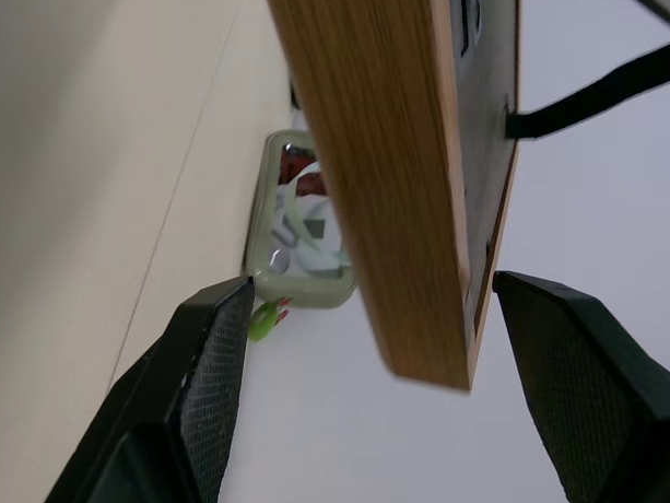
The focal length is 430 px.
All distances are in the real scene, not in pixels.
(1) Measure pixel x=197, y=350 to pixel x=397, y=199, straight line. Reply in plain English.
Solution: Roughly 4.7cm.
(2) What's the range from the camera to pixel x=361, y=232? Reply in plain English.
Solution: The depth is 9.5cm.
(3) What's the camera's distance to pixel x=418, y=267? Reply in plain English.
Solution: Looks like 9.7cm.
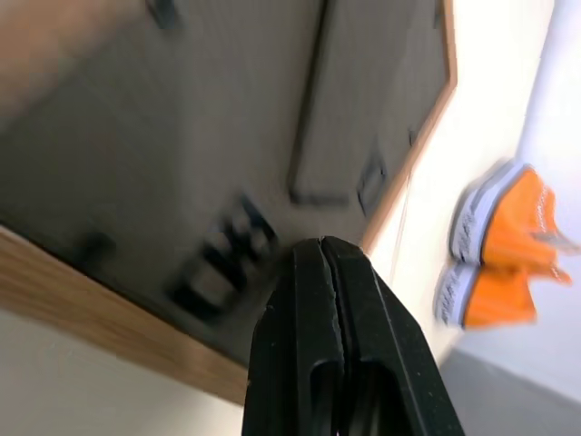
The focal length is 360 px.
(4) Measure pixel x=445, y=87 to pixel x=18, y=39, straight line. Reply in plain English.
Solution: Roughly 17.1cm.
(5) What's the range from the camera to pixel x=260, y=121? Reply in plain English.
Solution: The depth is 8.3cm.
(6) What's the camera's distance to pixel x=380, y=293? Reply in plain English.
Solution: Looks like 6.8cm.
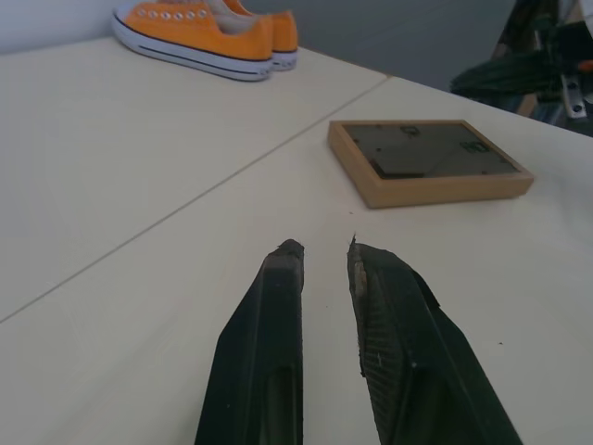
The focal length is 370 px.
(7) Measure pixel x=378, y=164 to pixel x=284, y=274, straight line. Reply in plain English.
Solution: Roughly 25.0cm.
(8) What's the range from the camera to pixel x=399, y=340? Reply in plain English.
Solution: The depth is 6.3cm.
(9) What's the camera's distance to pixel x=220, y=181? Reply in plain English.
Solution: Looks like 31.4cm.
